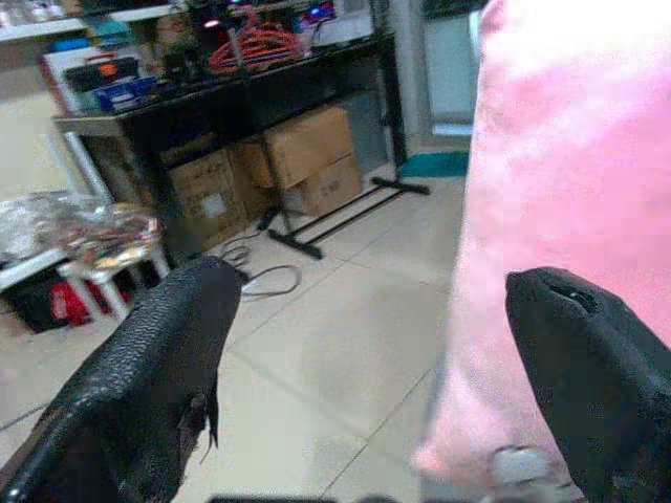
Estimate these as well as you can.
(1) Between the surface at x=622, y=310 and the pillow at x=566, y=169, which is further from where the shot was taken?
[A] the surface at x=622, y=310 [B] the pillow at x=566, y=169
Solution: B
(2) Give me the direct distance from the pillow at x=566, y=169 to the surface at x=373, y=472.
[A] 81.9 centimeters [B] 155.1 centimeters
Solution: A
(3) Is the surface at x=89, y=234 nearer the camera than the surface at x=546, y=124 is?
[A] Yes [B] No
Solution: B
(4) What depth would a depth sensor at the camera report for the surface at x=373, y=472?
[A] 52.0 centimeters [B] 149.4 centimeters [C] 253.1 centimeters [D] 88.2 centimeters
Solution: D
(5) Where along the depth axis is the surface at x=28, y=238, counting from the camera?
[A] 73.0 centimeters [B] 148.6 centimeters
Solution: B
